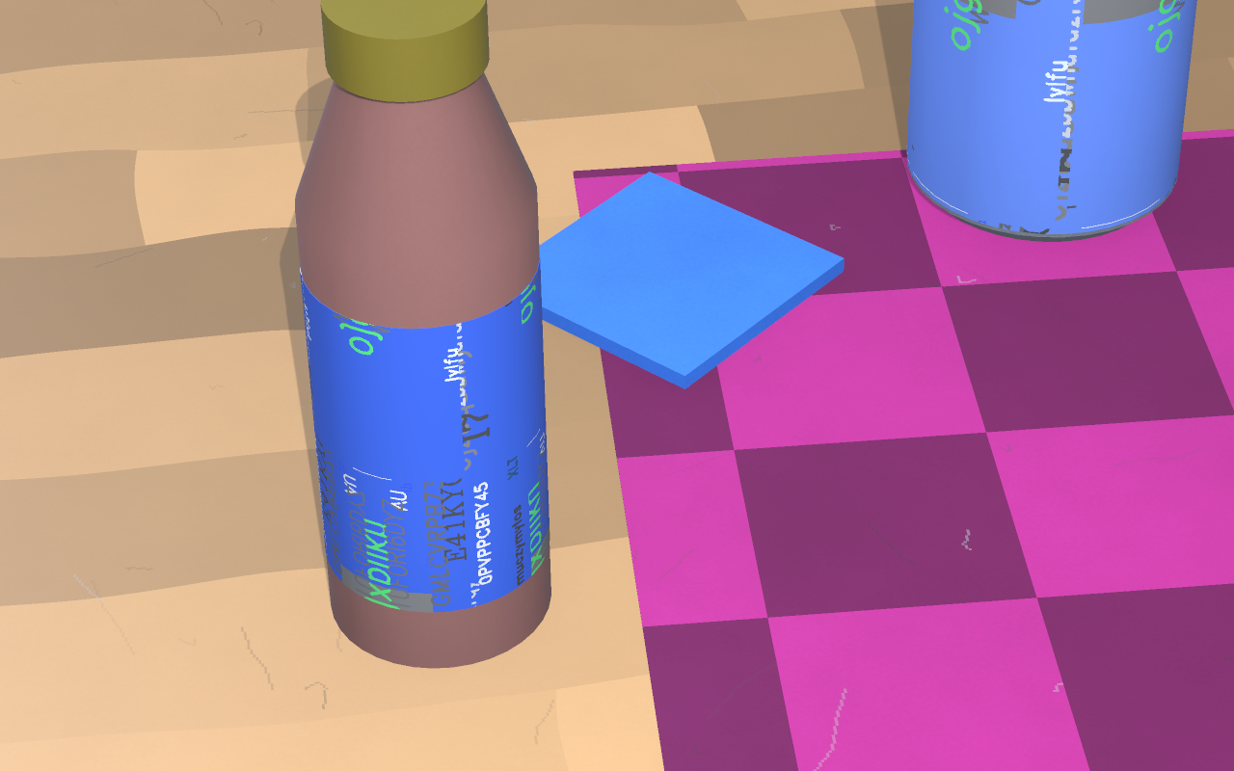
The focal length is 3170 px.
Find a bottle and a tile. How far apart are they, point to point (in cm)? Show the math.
Bottle: pixel (424, 339), depth: about 58.9 cm
Tile: pixel (675, 278), depth: about 73.9 cm
Gap in the image plane: about 5.2 cm
Depth gap = 73.9 - 58.9 = 15.0 cm
Distance = sqrt(gap in the image plane^2 + depth gap^2) = sqrt(5.2^2 + 15.0^2) = 15.9 cm
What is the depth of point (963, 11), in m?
0.724
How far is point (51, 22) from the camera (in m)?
0.845
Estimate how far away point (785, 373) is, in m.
0.715
